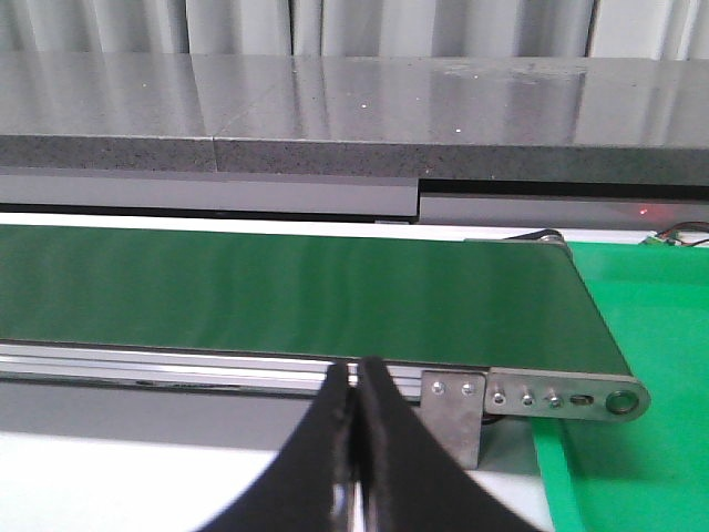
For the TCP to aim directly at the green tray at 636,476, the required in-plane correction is 15 centimeters right and 15 centimeters down.
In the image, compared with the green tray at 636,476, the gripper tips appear higher.
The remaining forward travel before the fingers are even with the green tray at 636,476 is 14 centimeters.
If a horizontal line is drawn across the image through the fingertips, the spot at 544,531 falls below it.
